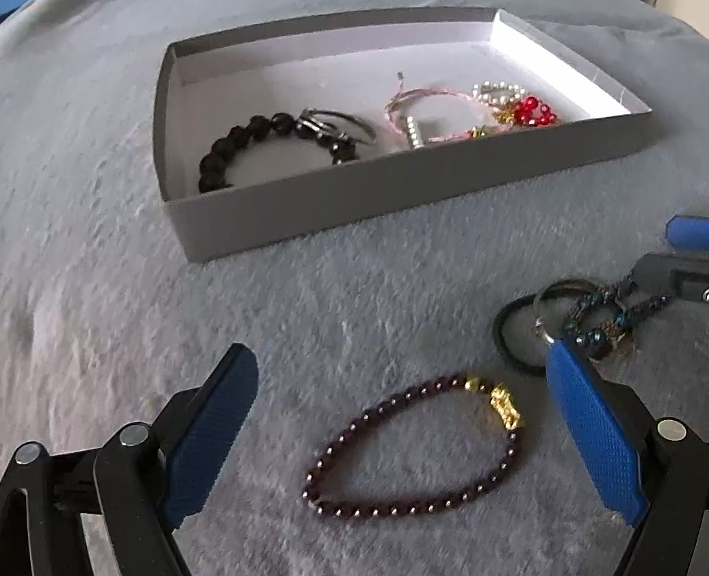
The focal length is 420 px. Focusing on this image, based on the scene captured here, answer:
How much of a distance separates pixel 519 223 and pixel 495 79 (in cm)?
16.0

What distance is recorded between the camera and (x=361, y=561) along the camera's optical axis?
10.8 centimetres

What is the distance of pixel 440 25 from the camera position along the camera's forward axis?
306 millimetres

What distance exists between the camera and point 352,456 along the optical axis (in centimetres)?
13.0

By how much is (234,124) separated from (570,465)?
24.9 centimetres

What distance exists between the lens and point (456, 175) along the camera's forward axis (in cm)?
18.8

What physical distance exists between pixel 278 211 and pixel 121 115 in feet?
0.612

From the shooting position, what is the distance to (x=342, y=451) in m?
0.131

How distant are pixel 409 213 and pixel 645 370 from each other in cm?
12.8

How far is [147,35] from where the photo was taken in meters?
0.353

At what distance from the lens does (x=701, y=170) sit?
0.231 m

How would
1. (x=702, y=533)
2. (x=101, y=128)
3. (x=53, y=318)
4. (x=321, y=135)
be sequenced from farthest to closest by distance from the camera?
(x=101, y=128) > (x=321, y=135) > (x=53, y=318) > (x=702, y=533)

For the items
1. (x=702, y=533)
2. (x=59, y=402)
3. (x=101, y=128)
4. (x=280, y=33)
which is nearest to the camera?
(x=702, y=533)

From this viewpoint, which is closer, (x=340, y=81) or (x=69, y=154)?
(x=69, y=154)

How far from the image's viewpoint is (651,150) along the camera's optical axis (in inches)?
9.57

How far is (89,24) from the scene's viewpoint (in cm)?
39.3

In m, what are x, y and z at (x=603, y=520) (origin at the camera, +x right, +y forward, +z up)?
(0.079, 0.108, -0.082)

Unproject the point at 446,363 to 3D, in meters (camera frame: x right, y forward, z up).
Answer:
(0.033, 0.150, -0.028)

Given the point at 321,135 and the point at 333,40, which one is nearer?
the point at 321,135

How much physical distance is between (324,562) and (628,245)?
199 mm

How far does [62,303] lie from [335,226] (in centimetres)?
13.5

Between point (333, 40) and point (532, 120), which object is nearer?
point (532, 120)

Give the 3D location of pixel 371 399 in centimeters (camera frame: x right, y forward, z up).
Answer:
(0.5, 14.2, -3.9)
